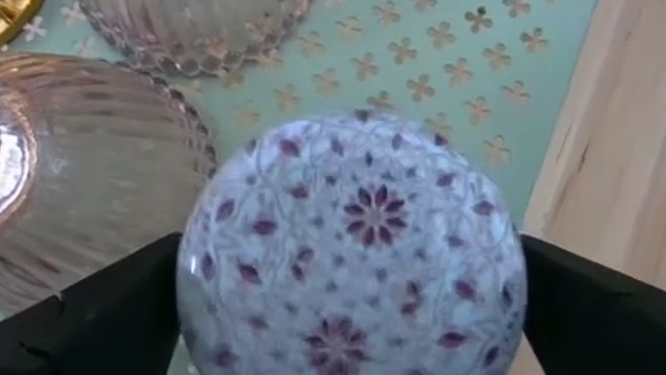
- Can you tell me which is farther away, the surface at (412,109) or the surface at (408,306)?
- The surface at (412,109), it's more distant.
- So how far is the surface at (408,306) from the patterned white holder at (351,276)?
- 1 centimetre
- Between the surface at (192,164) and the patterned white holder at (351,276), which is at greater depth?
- The surface at (192,164).
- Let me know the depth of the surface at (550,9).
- Looks like 15 centimetres.
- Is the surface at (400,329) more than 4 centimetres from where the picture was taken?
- yes
